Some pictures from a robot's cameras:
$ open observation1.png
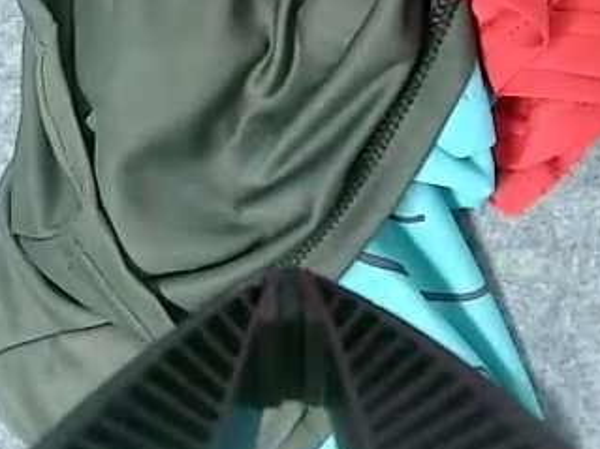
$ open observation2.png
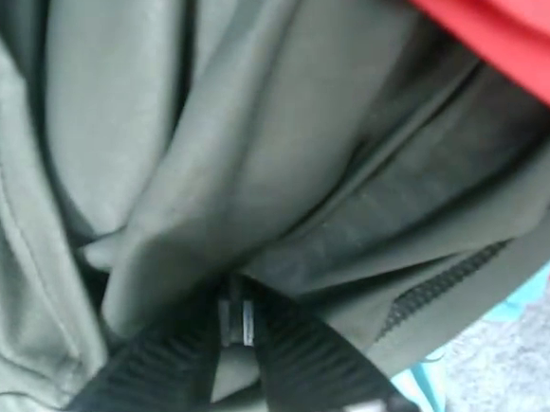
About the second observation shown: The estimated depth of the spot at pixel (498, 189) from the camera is 13.2 cm.
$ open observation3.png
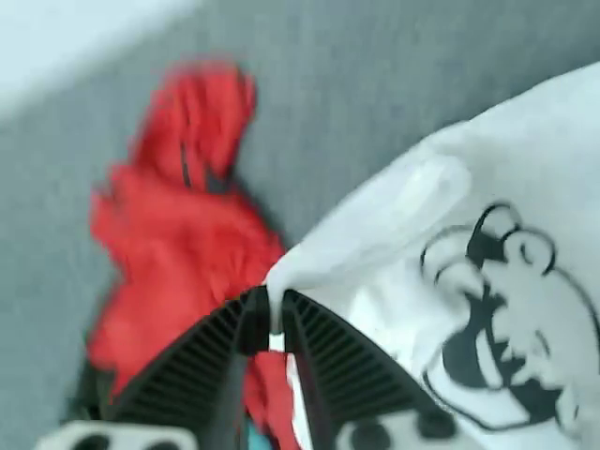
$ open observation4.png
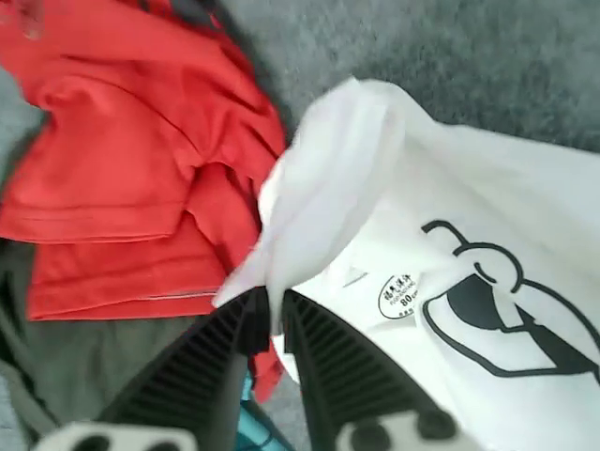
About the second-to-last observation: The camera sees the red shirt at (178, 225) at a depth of 32.7 cm.
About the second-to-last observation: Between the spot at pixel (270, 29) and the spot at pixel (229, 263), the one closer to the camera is the spot at pixel (229, 263).
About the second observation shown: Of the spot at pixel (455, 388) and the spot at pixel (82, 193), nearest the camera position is the spot at pixel (82, 193).
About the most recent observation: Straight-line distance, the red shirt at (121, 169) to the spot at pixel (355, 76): 13.4 cm.
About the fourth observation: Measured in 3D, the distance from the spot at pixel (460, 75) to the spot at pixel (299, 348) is 17.8 cm.
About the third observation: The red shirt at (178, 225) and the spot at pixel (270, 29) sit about 19.3 cm from each other.
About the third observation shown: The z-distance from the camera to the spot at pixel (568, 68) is 28.5 cm.
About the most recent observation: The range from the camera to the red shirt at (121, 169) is 21.9 cm.
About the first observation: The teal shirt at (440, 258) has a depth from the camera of 25.7 cm.
